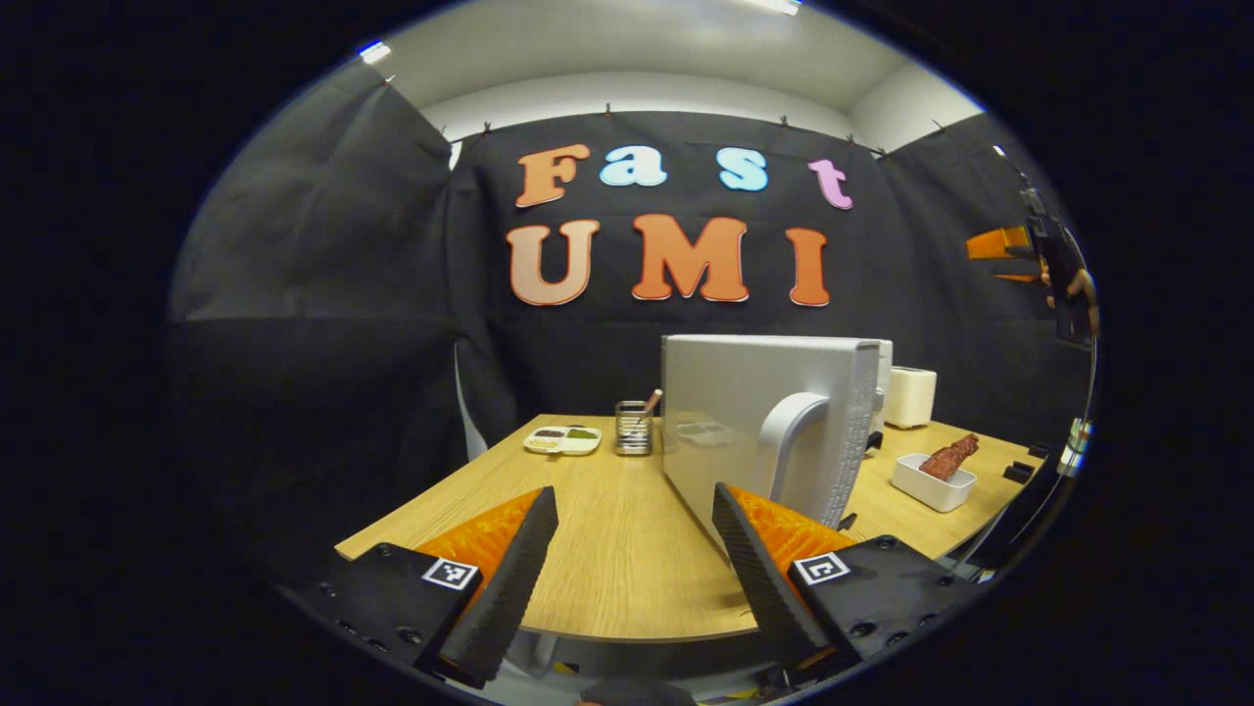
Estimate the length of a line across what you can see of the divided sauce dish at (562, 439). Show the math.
Real span ≈ 16.5 cm
Edges: (524, 440), (601, 440)
Span in pixels = 601 - 524 = 77 px
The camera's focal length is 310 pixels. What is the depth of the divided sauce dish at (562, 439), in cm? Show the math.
Distance from the camera = focal length * real span / span in pixels = 310 * 16.5 / 77 = 66.4 cm
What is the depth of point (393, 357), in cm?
65.4
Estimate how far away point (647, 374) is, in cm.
97.5
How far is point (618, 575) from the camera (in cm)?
24.1
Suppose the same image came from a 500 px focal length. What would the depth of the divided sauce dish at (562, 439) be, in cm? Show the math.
Distance from the camera = focal length * real span / span in pixels = 500 * 16.5 / 77 = 107.1 cm
